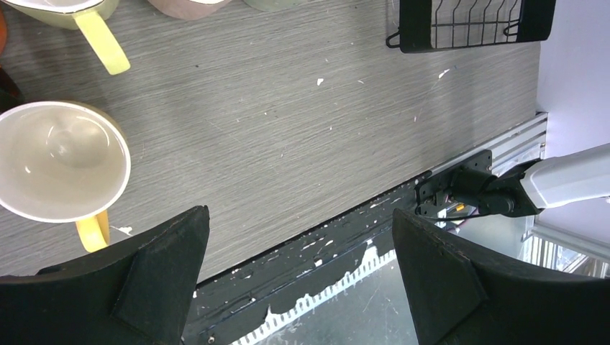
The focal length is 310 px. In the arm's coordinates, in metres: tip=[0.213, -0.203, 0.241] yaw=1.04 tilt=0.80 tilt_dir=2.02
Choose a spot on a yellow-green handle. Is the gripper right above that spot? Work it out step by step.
Yellow-green handle: at (90, 21)
Where the gripper would land: (199, 150)
Error right in the picture: about -0.081 m
Error up in the picture: about 0.101 m
Picture right, in the arm's axes = (cos(yaw), sin(yaw)) = (cos(1.04), sin(1.04)) = (0.506, 0.862)
Picture up, in the arm's axes = (-sin(yaw), cos(yaw)) = (-0.862, 0.506)
Move = error right * picture right + error up * picture up = -0.081 * (0.506, 0.862) + 0.101 * (-0.862, 0.506) = (-0.128, -0.019) m
New position = tip + move = (0.213, -0.203) + (-0.128, -0.019) = (0.085, -0.222) m
Distance to move = sqrt((-0.128)^2 + (-0.019)^2) = 0.129 m
Lined up (within 0.02 m)? 0.129 >= 0.02, so no
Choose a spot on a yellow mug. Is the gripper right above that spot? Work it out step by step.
Yellow mug: at (64, 151)
Where the gripper would land: (199, 150)
Error right in the picture: about -0.119 m
Error up in the picture: about 0.009 m
Picture right, in the arm's axes = (cos(yaw), sin(yaw)) = (cos(1.04), sin(1.04)) = (0.506, 0.862)
Picture up, in the arm's axes = (-sin(yaw), cos(yaw)) = (-0.862, 0.506)
Move = error right * picture right + error up * picture up = -0.119 * (0.506, 0.862) + 0.009 * (-0.862, 0.506) = (-0.068, -0.098) m
New position = tip + move = (0.213, -0.203) + (-0.068, -0.098) = (0.145, -0.301) m
Distance to move = sqrt((-0.068)^2 + (-0.098)^2) = 0.119 m
Lined up (within 0.02 m)? 0.119 >= 0.02, so no
